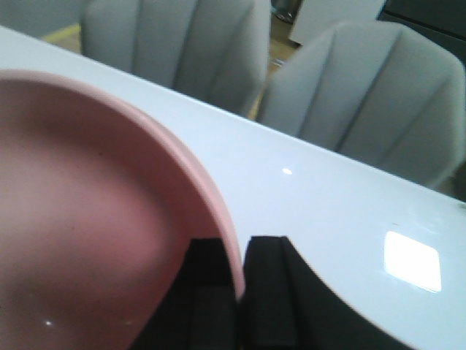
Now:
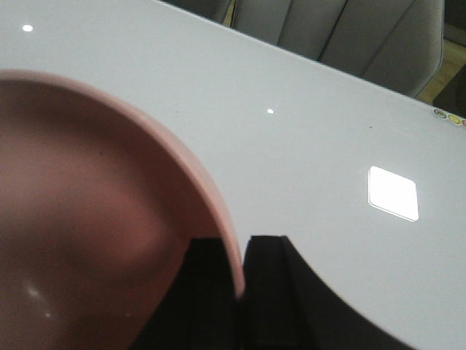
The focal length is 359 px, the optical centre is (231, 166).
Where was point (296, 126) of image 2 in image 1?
[324, 225]
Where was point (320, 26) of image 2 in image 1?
[341, 114]
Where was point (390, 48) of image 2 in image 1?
[412, 138]
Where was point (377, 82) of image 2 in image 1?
[401, 170]
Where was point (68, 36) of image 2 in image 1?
hidden
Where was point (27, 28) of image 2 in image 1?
hidden
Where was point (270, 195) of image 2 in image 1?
hidden
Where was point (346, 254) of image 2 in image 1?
out of view
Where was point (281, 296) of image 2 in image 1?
on the gripper
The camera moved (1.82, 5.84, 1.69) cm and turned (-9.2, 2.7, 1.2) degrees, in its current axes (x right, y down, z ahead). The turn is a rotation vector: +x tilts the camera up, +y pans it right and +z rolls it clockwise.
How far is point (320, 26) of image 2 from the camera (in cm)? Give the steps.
In image 1: (341, 114)
Lens distortion: small
Without the rotation = (341, 114) rotated by (9.2, -2.7, -1.2) degrees = (325, 52)
Disparity in y = 52 − 26 = 26 px
Pixels from centre = 52 − 166 = -114 px
Depth = (focal length × move down − pixels from centre × move ahead) / disparity = (359 × 5.84 − (-114) × 1.69) / 26 = (2096.56 − (-192.66)) / 26 = 2289.22 / 26 = 88.0 cm
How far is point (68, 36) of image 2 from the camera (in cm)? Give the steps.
In image 1: hidden, so can't triangulate
Depth by eye ≈ 54.3 cm
